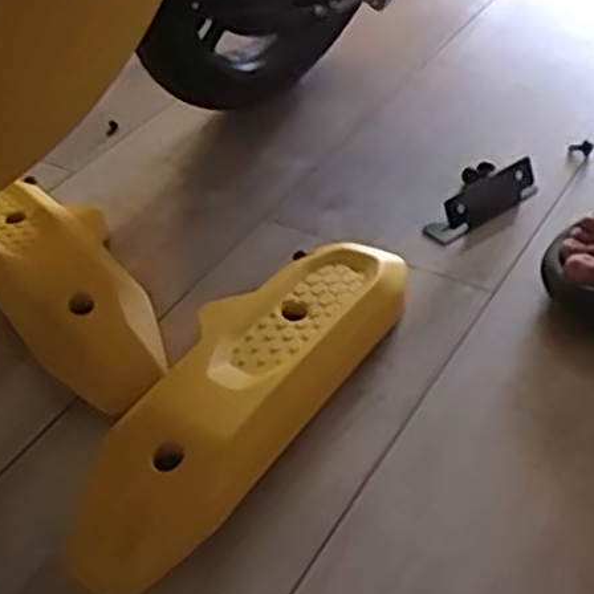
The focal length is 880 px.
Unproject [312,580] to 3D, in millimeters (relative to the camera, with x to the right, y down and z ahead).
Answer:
(8, 151, 477)

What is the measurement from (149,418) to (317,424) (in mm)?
105

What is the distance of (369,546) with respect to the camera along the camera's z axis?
0.49 meters

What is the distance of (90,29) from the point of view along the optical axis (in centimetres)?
46.5

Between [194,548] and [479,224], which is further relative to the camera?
[479,224]

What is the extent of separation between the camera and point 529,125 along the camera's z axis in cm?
84.4

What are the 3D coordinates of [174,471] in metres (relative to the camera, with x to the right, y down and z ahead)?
(-0.068, 0.096, 0.486)

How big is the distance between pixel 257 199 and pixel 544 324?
0.855 feet

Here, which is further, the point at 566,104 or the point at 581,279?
the point at 566,104

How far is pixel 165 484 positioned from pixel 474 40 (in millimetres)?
640

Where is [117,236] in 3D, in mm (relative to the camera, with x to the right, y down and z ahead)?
(-146, -49, 709)

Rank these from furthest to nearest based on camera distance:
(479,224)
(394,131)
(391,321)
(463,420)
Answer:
(394,131)
(479,224)
(391,321)
(463,420)

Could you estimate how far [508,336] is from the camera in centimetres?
60.5

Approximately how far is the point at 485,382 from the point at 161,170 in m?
0.37

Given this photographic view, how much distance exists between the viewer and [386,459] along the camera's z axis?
0.53 metres

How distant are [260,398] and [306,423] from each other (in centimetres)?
4.5

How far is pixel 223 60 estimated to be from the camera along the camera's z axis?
0.80m

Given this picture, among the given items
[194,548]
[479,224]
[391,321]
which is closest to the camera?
[194,548]

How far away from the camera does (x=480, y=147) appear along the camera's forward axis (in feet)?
2.68

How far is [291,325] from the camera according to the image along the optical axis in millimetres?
571

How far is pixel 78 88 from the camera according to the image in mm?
483

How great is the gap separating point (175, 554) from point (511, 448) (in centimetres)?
20.8
